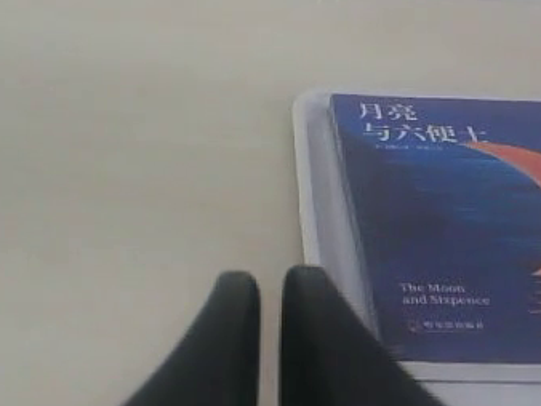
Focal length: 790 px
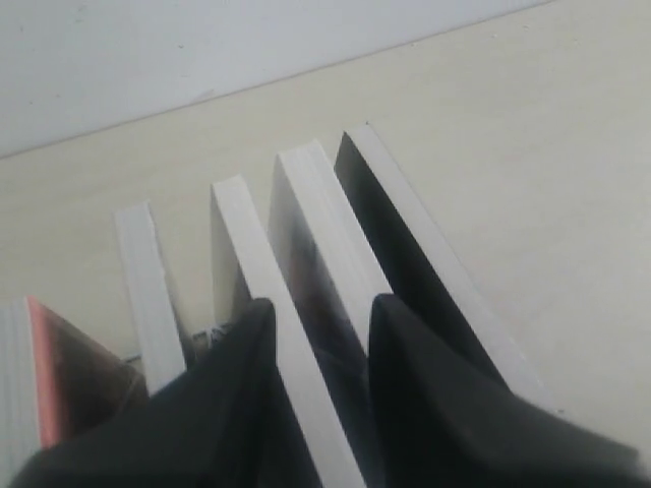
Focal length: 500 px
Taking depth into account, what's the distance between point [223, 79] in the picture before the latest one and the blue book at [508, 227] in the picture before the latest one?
21.7 centimeters
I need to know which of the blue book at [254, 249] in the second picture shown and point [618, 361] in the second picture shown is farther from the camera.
point [618, 361] in the second picture shown
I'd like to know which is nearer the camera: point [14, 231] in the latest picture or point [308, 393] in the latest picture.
point [308, 393] in the latest picture
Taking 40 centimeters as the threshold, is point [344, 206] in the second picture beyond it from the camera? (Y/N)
N
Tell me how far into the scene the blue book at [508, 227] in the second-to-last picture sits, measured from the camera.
40.6 centimeters
